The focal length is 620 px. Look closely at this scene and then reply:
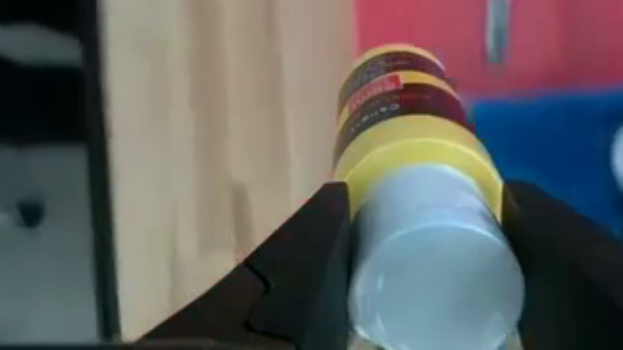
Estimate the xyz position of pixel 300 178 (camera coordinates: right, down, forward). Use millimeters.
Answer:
(-6, 2, 414)

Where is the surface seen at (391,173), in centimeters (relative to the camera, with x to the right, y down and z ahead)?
(1.4, 0.0, 10.9)

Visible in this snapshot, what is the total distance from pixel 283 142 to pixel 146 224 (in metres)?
0.122

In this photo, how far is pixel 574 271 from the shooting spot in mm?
75

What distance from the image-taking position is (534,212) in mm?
91

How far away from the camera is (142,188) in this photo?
461 millimetres

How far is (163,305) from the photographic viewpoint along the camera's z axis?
0.463m

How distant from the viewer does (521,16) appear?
34.8cm

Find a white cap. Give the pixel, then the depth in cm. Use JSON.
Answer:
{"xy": [415, 201], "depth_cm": 9.7}

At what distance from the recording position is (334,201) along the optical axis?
9.6 centimetres

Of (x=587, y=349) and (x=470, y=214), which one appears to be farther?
(x=470, y=214)

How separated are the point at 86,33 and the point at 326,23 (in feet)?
0.623

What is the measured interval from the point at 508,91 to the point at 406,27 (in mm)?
75

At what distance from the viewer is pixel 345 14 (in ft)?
1.280

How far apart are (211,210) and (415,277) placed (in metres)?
0.358

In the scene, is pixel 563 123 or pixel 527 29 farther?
pixel 527 29

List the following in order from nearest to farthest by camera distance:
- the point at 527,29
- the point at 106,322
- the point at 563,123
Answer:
1. the point at 563,123
2. the point at 527,29
3. the point at 106,322

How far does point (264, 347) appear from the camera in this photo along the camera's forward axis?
0.187 feet
